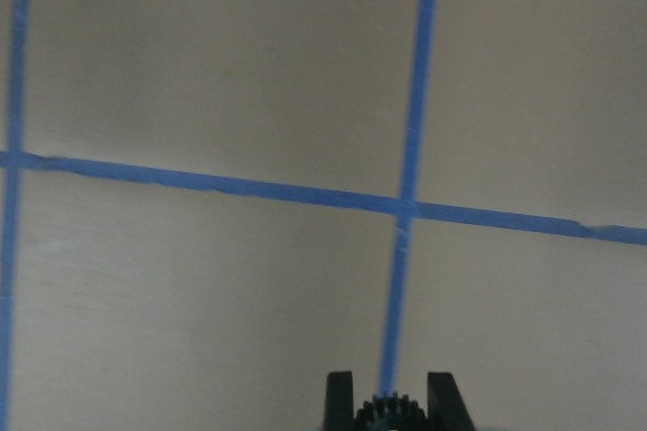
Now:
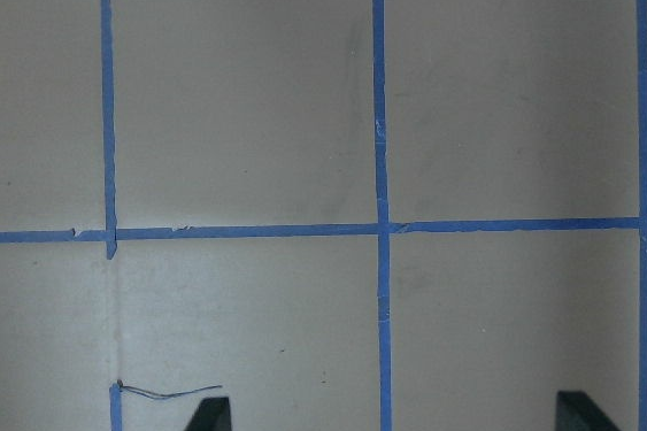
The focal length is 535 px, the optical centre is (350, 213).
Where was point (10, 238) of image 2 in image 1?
out of view
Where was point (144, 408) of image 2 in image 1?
out of view
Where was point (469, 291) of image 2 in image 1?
[131, 271]
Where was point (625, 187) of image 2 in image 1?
[381, 151]
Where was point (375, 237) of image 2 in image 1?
out of view
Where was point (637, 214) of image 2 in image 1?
[394, 193]
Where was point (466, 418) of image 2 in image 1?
out of view
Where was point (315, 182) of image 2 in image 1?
out of view
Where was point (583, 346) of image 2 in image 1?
[289, 373]
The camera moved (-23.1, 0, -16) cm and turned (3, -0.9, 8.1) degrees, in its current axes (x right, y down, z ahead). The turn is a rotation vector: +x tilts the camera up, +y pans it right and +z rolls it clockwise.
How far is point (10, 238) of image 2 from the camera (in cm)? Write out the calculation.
In image 1: out of view, so can't triangulate
Depth: about 48.5 cm
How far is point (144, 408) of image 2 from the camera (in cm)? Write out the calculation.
In image 1: out of view, so can't triangulate
Depth: about 49.1 cm
